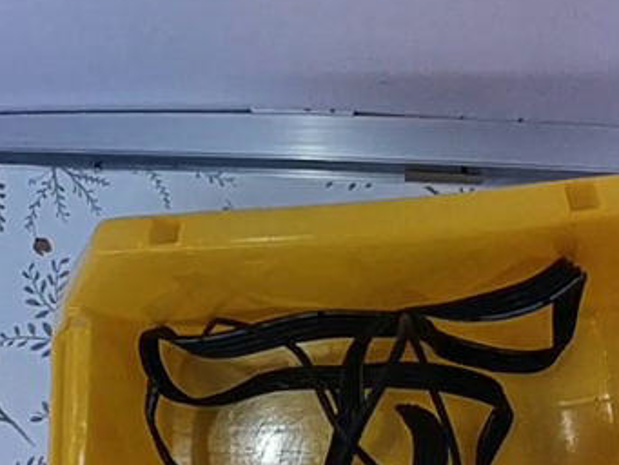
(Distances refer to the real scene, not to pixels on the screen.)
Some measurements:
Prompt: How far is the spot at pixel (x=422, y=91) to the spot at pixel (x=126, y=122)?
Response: Best guess: 12.9 centimeters.

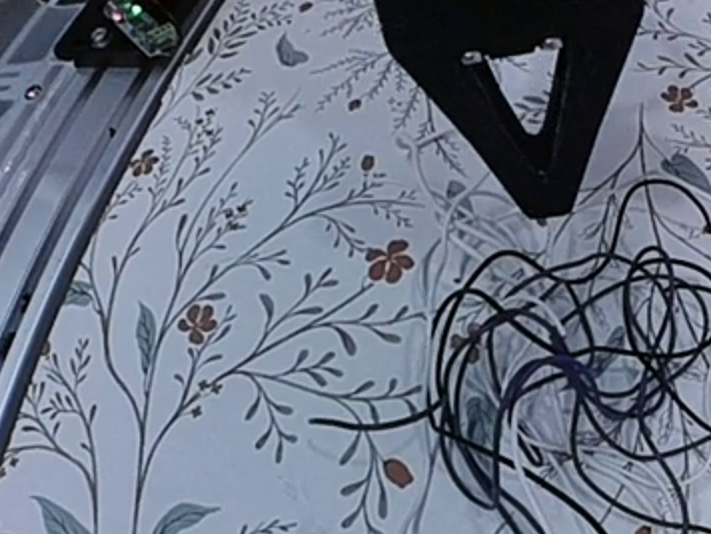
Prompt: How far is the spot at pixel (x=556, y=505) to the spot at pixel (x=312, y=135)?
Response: Best guess: 18.7 centimeters.

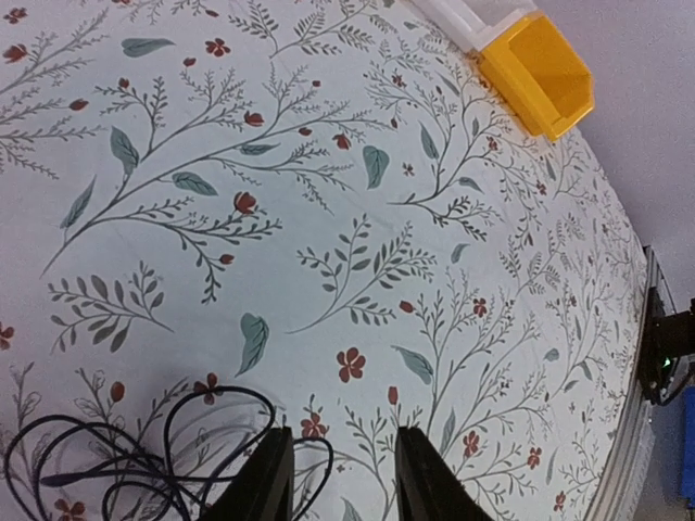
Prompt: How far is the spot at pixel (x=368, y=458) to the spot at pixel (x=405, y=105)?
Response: Best guess: 23.7 centimeters.

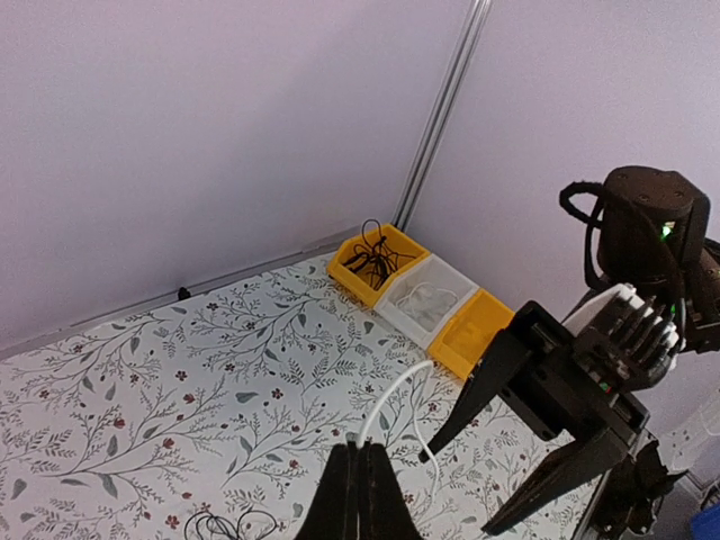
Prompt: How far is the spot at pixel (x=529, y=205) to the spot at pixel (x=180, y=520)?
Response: Best guess: 80.3 centimeters.

